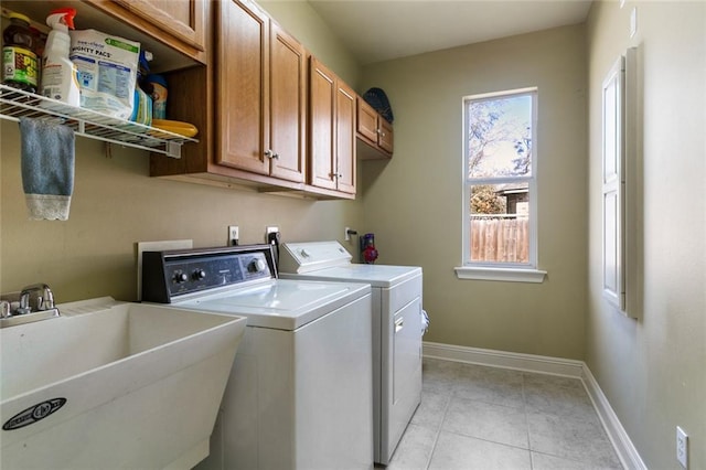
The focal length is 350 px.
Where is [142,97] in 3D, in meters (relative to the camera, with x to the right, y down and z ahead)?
(-0.70, -0.46, 1.15)

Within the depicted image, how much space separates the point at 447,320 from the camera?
316 centimetres

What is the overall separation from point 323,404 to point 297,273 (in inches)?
35.4

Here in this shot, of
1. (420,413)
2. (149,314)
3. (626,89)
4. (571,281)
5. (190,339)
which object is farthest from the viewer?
(571,281)

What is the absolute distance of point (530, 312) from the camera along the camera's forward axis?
9.55 feet

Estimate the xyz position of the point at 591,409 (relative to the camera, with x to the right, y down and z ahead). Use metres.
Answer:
(1.58, 1.16, 2.29)

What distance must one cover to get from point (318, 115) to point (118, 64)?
111 centimetres

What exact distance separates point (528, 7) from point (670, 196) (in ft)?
6.33

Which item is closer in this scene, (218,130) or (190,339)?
(190,339)

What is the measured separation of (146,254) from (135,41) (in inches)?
28.8

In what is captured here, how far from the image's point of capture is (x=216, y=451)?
1.15m

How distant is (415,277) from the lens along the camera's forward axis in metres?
2.16

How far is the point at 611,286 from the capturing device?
6.26 ft

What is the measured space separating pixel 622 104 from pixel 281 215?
195 centimetres

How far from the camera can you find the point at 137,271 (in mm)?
1329

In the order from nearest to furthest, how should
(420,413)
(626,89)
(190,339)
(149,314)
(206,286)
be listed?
(190,339) < (149,314) < (206,286) < (626,89) < (420,413)

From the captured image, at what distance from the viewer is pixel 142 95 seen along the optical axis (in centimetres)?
115

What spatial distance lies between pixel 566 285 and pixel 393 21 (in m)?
2.50

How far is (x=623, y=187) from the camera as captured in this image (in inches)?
67.6

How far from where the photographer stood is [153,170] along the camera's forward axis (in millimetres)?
1381

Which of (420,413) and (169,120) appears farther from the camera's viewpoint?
(420,413)

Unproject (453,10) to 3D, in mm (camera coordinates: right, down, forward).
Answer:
(745, -1658, 2561)

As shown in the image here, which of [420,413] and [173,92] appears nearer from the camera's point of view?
[173,92]
